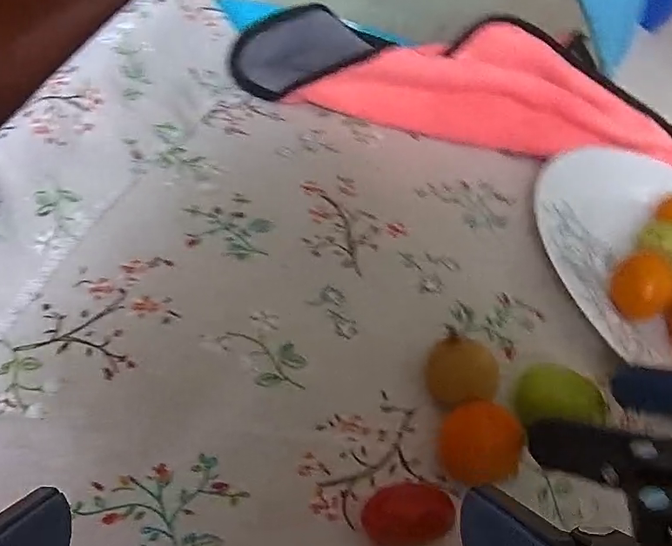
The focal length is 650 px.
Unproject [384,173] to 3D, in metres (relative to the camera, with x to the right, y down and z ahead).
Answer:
(0.025, -0.051, 0.333)

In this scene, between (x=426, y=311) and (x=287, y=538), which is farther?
(x=426, y=311)

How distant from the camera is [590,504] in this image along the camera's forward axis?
0.738 feet

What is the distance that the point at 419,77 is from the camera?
35.1cm

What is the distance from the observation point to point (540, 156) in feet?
1.250

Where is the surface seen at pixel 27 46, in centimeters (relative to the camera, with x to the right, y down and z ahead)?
(-13.7, -10.7, 26.0)

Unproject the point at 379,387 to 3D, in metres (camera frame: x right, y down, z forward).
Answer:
(0.017, 0.043, 0.241)

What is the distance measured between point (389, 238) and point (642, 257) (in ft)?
0.394

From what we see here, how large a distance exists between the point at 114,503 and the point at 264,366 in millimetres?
75

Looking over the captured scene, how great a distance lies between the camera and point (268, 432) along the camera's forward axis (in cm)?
21.9

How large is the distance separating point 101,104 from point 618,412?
270 millimetres

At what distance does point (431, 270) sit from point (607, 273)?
99mm

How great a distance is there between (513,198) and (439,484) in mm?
182

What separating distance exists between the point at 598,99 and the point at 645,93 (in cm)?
109.8

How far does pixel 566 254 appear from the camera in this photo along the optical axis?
0.300m

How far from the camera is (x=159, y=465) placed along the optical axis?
20.2cm

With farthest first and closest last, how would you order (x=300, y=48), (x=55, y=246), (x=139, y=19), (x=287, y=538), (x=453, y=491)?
1. (x=300, y=48)
2. (x=139, y=19)
3. (x=55, y=246)
4. (x=453, y=491)
5. (x=287, y=538)

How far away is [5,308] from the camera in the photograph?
231 millimetres

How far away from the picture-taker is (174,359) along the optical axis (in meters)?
0.231

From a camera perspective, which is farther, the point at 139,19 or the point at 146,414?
the point at 139,19

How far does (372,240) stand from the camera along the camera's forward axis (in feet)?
0.959

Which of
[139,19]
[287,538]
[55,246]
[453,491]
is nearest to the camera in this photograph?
[287,538]

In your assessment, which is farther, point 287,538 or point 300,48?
point 300,48
